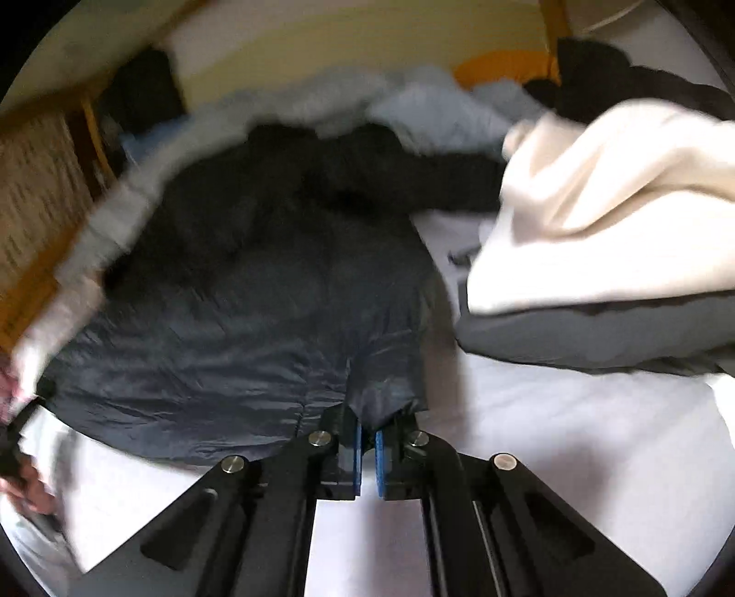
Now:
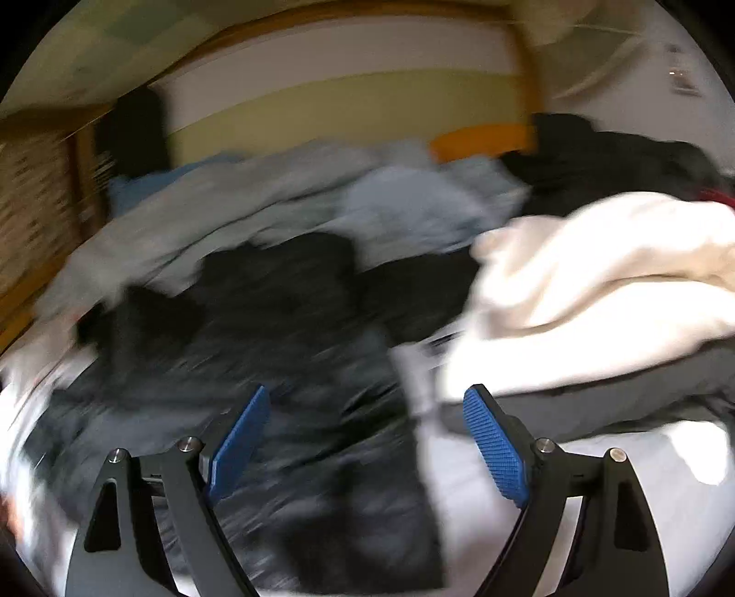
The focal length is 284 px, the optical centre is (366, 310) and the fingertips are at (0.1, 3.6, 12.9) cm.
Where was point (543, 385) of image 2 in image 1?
[585, 298]
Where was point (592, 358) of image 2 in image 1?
[637, 273]
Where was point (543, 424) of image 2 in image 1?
[581, 347]
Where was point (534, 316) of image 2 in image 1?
[570, 219]
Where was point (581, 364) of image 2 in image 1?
[625, 279]
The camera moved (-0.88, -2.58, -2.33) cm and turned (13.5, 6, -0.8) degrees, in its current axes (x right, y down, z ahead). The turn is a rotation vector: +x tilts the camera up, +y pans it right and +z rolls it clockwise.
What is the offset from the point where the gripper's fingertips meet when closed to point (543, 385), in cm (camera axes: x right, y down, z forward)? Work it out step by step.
In image 1: (585, 298)
Lens distortion: too large to triangulate
Estimated depth ~ 16.6 cm
Right of the camera ~ 12.4 cm
Down from the camera ~ 5.3 cm
From the fingertips = (right, down, depth) - fingertips = (12.4, 5.3, 16.6) - (0.1, 3.6, 12.9) = (12.3, 1.7, 3.7) cm
Between the fingers? no
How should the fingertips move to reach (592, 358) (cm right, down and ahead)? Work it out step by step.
In image 1: (637, 273)
Lens distortion: too large to triangulate
Estimated depth ~ 14.5 cm
Right of the camera ~ 15.4 cm
Down from the camera ~ 3.3 cm
From the fingertips = (right, down, depth) - fingertips = (15.4, 3.3, 14.5) - (0.1, 3.6, 12.9) = (15.3, -0.3, 1.6) cm
Between the fingers? no
